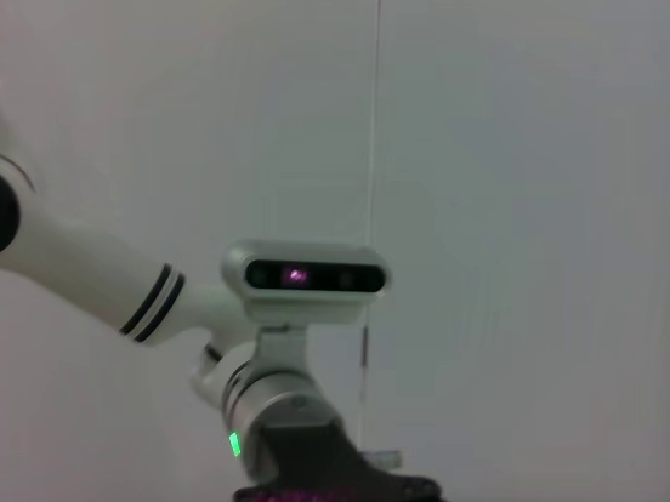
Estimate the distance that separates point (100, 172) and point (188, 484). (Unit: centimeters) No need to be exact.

33

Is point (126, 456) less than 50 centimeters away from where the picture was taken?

No

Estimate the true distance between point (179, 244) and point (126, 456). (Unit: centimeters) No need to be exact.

22

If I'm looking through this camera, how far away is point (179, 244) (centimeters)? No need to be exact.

76

